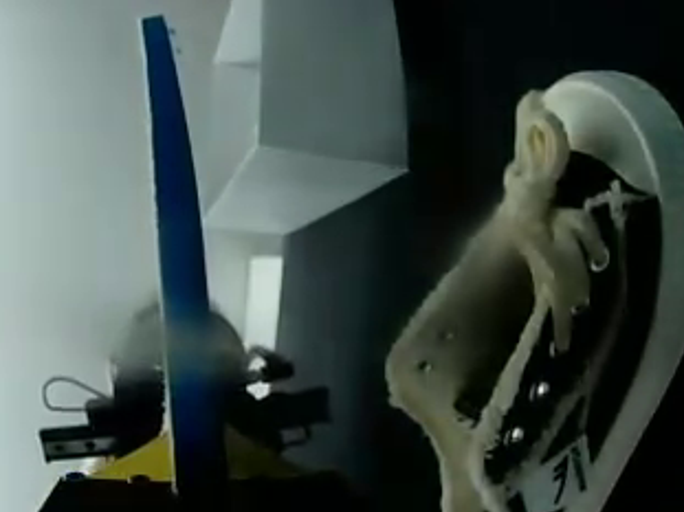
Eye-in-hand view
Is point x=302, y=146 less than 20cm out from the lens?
no
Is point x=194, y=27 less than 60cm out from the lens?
no
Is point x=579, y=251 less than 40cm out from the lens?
yes
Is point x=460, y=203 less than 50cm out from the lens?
yes
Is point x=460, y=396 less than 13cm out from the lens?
no
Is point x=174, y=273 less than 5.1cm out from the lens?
no
